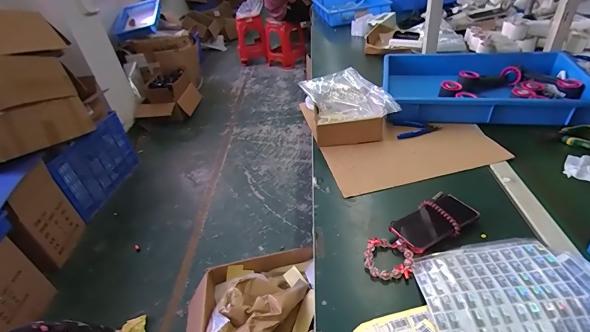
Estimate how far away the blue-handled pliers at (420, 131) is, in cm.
89.6
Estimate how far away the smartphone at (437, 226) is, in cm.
61.6
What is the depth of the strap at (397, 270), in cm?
58.6
